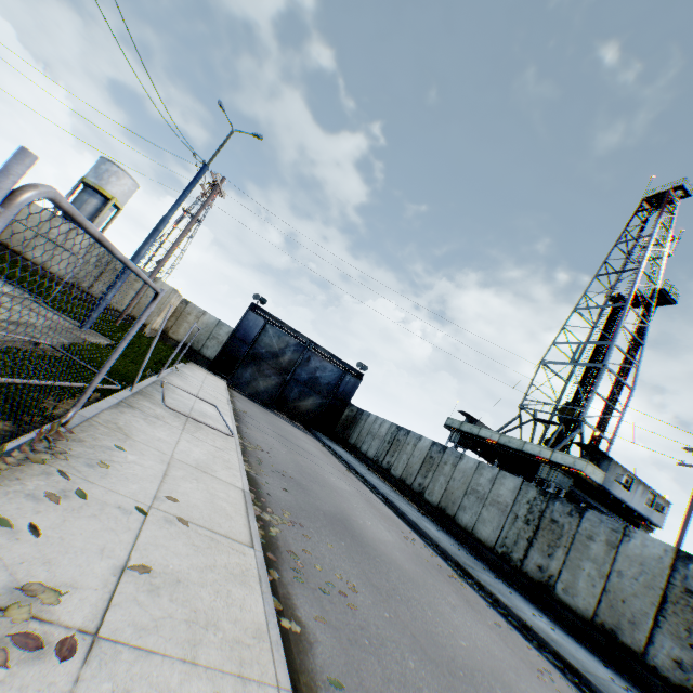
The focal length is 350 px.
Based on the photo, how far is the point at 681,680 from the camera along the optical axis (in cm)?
787

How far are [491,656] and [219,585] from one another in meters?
5.26

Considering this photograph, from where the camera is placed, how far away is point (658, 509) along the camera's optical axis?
22312mm

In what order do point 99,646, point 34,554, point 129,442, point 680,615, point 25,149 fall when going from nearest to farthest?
1. point 25,149
2. point 99,646
3. point 34,554
4. point 129,442
5. point 680,615

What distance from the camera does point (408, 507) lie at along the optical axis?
1588 cm

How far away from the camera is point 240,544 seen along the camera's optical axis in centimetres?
425

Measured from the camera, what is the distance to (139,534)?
335cm

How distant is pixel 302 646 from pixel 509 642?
5.85 metres

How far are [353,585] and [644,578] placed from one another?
913cm

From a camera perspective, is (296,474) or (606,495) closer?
(296,474)

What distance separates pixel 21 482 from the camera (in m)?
3.12

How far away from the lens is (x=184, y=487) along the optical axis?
16.0 ft

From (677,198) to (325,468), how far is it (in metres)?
41.4

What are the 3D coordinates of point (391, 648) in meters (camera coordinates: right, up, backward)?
(0.56, -3.77, -4.34)

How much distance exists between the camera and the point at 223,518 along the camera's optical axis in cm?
465

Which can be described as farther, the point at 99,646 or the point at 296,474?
the point at 296,474

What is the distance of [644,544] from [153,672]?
41.4 ft

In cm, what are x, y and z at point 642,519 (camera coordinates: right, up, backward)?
(1956, -1141, -2289)

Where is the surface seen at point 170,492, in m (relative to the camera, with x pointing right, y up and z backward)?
(-2.29, -1.90, -4.51)

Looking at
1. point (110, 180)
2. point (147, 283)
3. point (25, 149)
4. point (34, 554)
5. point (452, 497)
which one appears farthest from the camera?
point (110, 180)

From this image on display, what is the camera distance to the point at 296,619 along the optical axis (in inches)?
150

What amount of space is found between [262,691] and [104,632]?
3.81 feet

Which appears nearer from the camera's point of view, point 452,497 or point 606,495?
point 452,497
